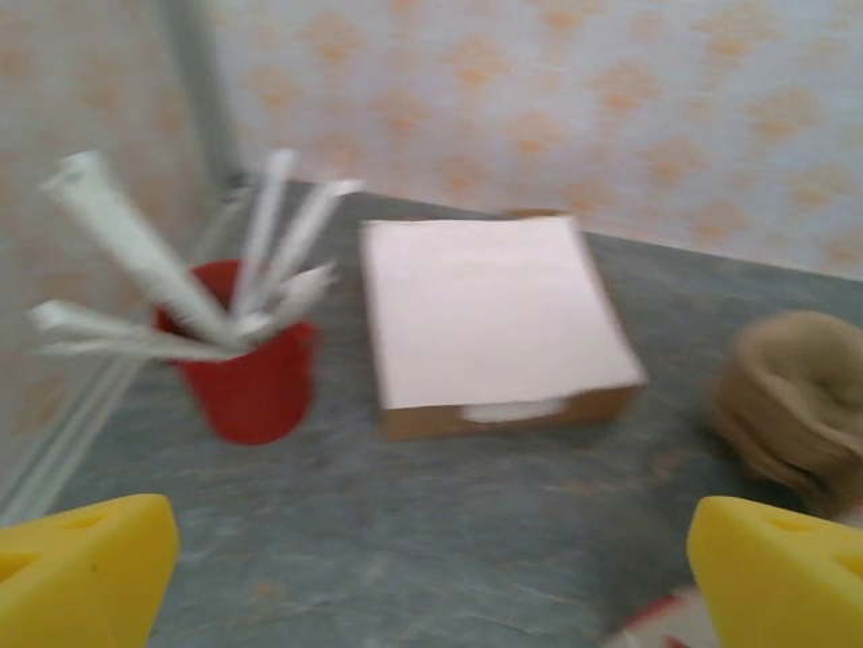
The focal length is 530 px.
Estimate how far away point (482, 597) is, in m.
0.361
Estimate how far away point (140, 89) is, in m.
0.503
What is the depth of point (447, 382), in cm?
39.9
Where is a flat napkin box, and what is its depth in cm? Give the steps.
Pixel: (491, 316)
Edges: (370, 332), (614, 309)
Span in the image = sqrt((614 - 370)^2 + (332 - 309)^2) = 245 px
Physical span: about 21.0 cm
Distance from the camera = focal length * physical span / span in the image = 530 * 21.0 / 245 = 45.4 cm
